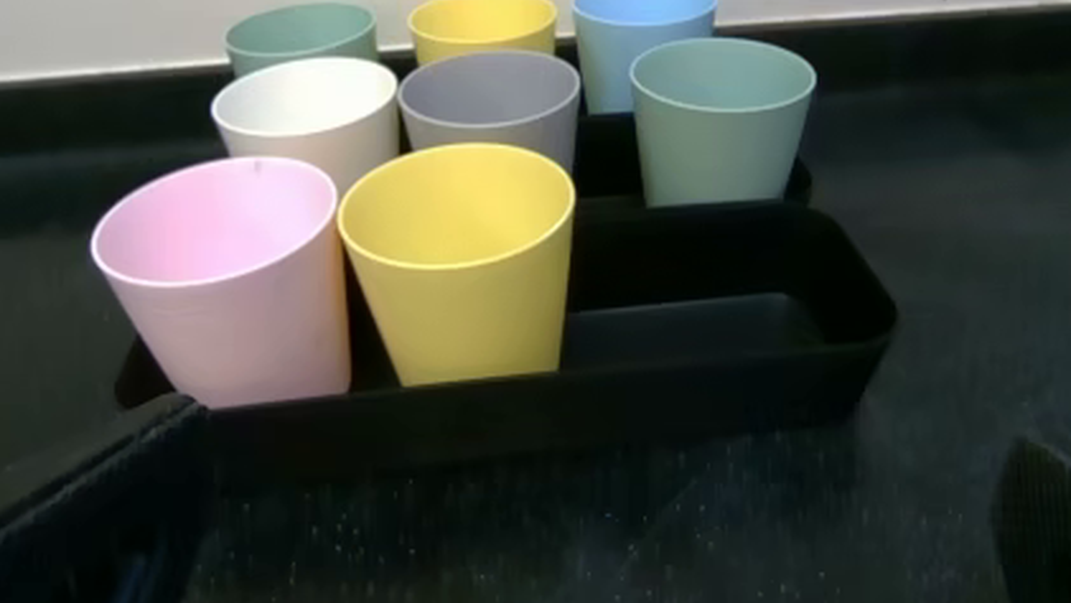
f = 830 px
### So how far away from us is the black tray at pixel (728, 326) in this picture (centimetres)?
About 33.4 cm.

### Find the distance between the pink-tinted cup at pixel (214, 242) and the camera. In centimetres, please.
About 28.4 cm.

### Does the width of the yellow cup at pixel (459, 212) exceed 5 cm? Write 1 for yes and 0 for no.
1

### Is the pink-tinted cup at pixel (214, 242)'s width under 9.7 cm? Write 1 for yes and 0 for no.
1

